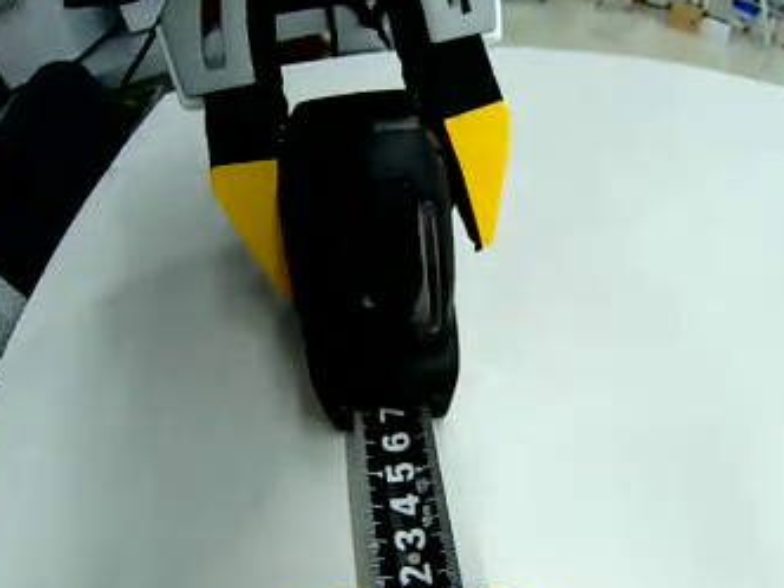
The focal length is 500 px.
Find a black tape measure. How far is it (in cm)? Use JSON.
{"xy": [393, 454], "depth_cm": 14.3}
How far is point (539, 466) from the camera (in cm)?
15.4
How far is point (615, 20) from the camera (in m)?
2.807
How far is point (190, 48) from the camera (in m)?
0.112
